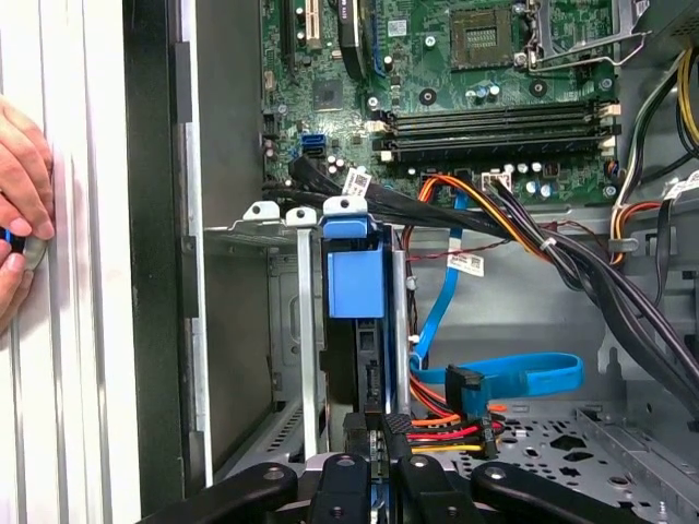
Input: Not the pixel distance, the real one: how far is the spot at pixel (504, 211) from the disk at (355, 286)? Measure in inches. Digits only.
Output: 5
Input: Where along the depth axis is the disk at (355, 286), counting from the camera? Measure in inches. Digits only.
Output: 7
Input: What's the depth to the spot at pixel (265, 382)? Measure in inches. Digits only.
Output: 12
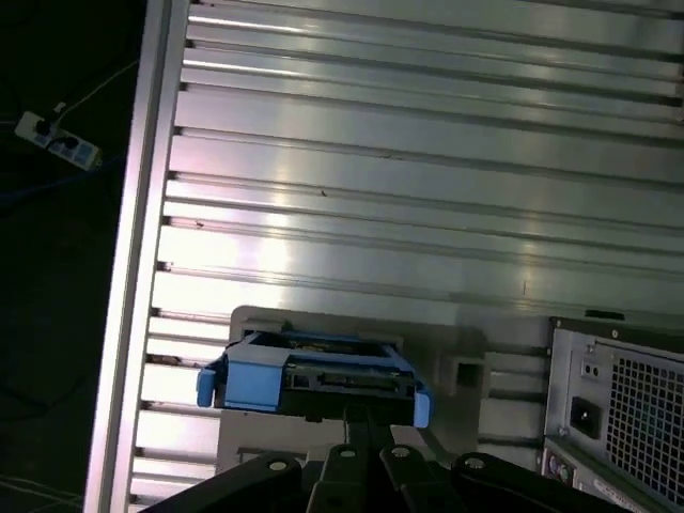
Input: Not the pixel distance, the real one: how far is the spot at pixel (184, 68) from the disk at (322, 374)? Measure in inches. Digits only.
Output: 12
Input: Where along the depth axis is the disk at (322, 374), counting from the camera? Measure in inches. Digits only.
Output: 8
Input: What's the depth to the spot at pixel (184, 68)? Measure in inches. Digits only.
Output: 15
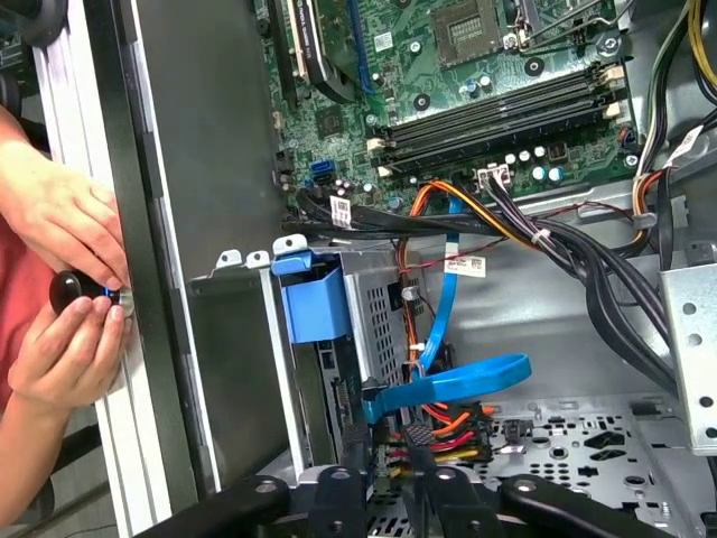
Input: Not the pixel distance, the real one: how far is the spot at pixel (305, 302) from the spot at pixel (504, 26)? Measure in inches. Digits only.
Output: 9
Input: Where along the depth axis is the spot at pixel (582, 352), counting from the camera? Measure in inches. Digits only.
Output: 12
Input: What's the depth to the spot at pixel (91, 232)? Measure in inches. Digits only.
Output: 16
